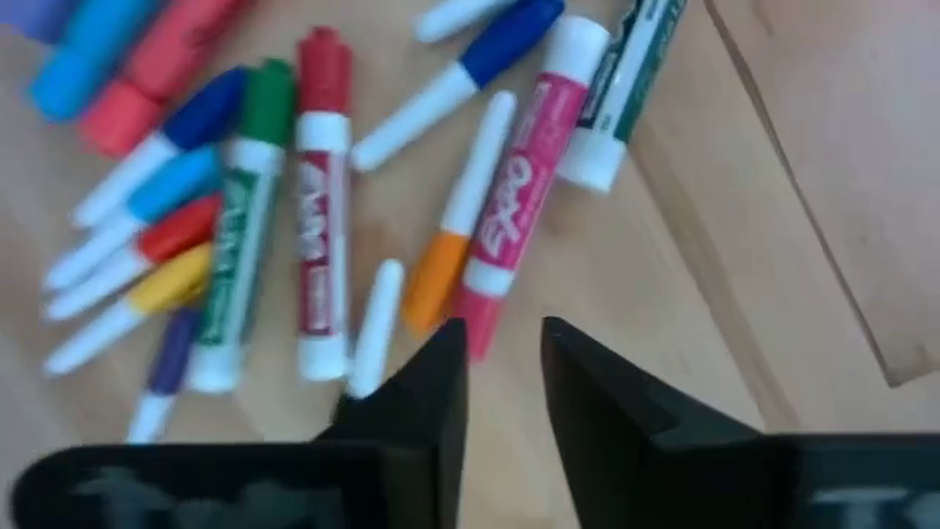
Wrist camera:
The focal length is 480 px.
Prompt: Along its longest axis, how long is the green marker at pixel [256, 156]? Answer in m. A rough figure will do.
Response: 0.12

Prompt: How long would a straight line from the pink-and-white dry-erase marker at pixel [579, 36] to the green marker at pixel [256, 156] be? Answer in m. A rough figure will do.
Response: 0.11

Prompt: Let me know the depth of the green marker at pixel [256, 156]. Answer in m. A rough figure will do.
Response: 0.16

